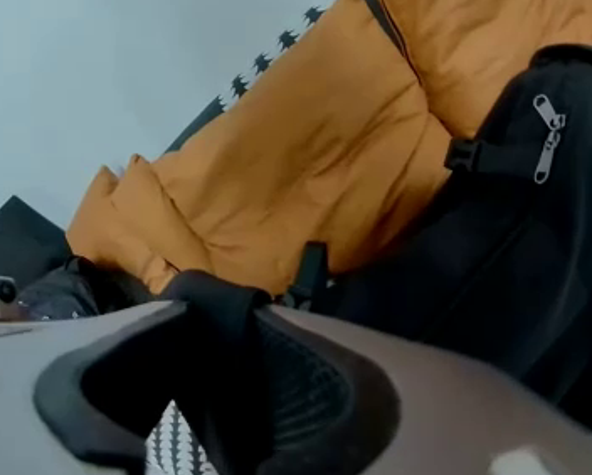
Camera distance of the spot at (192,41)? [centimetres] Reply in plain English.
The camera depth at the spot at (192,41) is 39.0 cm.
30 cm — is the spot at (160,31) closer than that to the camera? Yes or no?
no
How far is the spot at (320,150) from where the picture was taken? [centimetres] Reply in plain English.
The camera sees the spot at (320,150) at a depth of 35.7 cm.
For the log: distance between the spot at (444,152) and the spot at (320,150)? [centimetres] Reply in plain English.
distance from the spot at (444,152) to the spot at (320,150) is roughly 17.5 cm
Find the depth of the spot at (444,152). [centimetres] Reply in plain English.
Measured from the camera, the spot at (444,152) is 33.6 cm away.
